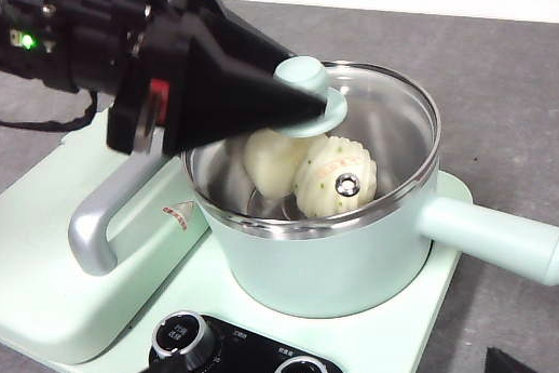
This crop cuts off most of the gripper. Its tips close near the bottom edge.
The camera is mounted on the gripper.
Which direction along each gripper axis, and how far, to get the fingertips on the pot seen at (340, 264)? right 0.3 cm / down 3.7 cm / forward 15.4 cm
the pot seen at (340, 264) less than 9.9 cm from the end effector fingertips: no
